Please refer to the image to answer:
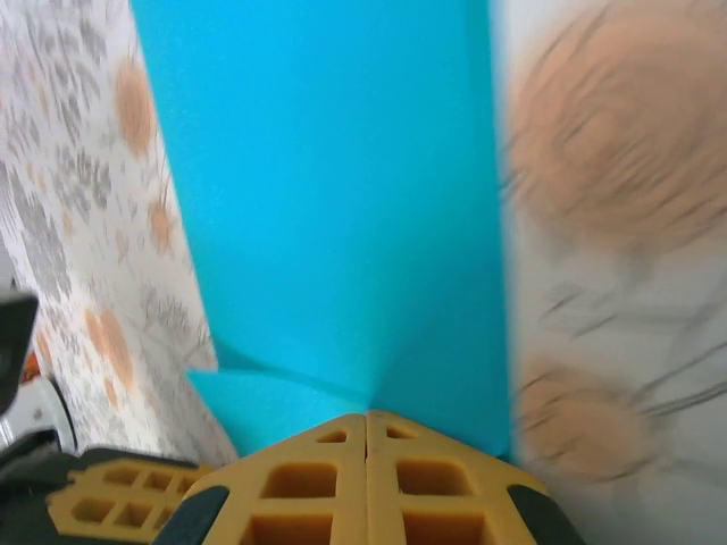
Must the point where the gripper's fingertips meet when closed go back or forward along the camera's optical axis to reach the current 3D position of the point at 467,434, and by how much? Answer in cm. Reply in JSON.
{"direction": "back", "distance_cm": 1.7}

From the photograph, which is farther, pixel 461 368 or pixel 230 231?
pixel 230 231

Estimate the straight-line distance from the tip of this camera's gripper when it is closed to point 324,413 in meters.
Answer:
0.016

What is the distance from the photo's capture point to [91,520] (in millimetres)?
131

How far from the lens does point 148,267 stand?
6.76 inches

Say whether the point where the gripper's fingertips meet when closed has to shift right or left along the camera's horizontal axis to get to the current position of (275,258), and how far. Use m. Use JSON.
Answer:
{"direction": "left", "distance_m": 0.021}

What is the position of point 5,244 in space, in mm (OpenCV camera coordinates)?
(-396, -30, 489)

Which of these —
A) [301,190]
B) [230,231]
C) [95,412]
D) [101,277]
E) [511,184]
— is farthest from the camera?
[95,412]

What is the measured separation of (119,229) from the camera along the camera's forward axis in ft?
0.610

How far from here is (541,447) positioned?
0.219ft

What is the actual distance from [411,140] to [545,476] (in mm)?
55

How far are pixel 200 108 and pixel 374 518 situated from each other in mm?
100

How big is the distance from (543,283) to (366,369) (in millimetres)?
42

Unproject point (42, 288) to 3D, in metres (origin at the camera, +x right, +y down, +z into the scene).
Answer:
(-0.270, 0.015, 0.372)

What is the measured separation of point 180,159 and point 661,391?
0.411ft

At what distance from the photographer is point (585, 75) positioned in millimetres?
51

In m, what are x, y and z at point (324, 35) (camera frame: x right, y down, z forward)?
(-0.007, -0.040, 0.076)

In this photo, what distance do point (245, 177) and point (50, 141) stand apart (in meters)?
0.195

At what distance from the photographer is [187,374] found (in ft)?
0.549

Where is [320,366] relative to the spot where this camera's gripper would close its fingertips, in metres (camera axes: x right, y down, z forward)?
(-0.010, -0.013, 0.008)

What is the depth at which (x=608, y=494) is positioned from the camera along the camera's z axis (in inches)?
2.40

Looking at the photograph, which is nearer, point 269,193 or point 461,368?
point 461,368

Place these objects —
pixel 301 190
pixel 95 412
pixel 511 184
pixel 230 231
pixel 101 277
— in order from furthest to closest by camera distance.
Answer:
1. pixel 95 412
2. pixel 101 277
3. pixel 230 231
4. pixel 301 190
5. pixel 511 184

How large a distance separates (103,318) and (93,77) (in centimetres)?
13.1

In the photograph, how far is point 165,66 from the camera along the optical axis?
120 mm

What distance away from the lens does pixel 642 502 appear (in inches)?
2.28
